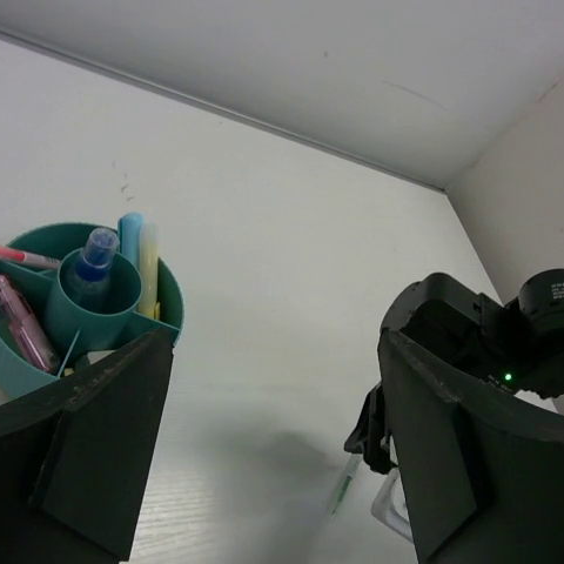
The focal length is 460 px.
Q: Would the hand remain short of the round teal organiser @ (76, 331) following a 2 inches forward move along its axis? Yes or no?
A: Yes
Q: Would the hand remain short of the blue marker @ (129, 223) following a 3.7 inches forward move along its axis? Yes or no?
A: Yes
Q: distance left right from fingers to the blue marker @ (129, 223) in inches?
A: 5.1 to the left
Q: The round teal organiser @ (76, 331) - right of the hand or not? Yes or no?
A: No
